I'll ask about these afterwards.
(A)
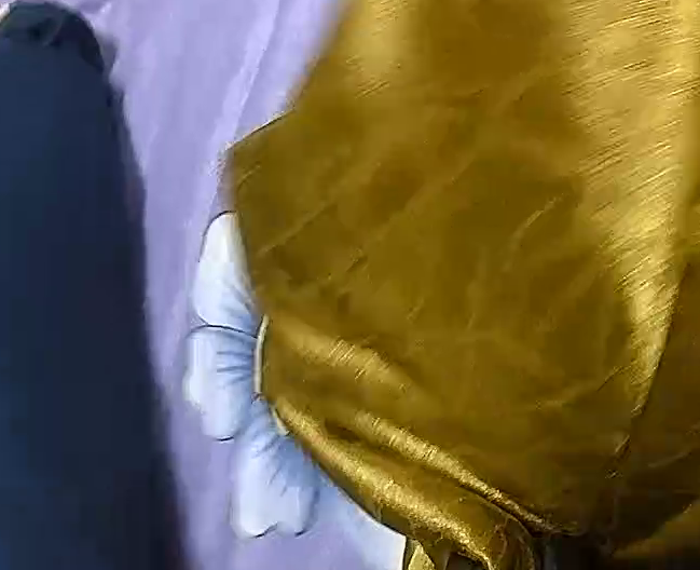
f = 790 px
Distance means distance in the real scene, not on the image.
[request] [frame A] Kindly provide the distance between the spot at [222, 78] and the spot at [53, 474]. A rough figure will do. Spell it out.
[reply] Sixteen centimetres
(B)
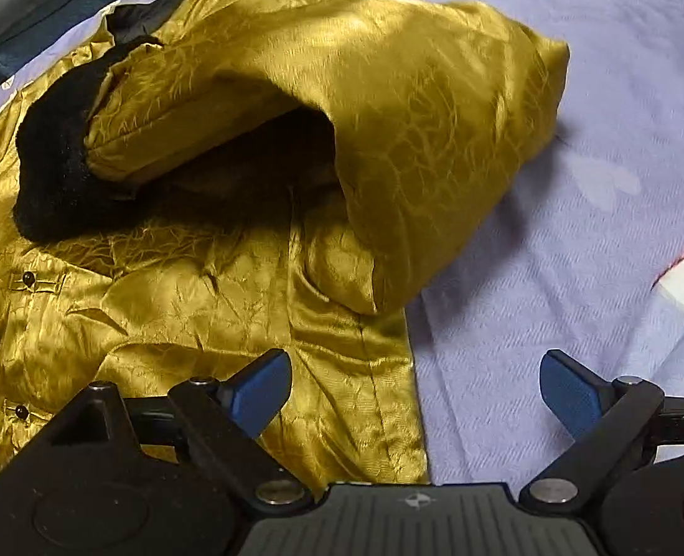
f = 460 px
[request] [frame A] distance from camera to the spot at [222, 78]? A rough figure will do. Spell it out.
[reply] Thirty-two centimetres
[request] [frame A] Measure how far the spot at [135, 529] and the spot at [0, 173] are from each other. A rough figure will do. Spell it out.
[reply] Fourteen centimetres
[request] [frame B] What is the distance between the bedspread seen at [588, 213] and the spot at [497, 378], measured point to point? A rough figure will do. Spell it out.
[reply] Nine centimetres
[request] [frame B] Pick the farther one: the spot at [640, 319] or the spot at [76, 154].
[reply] The spot at [76, 154]
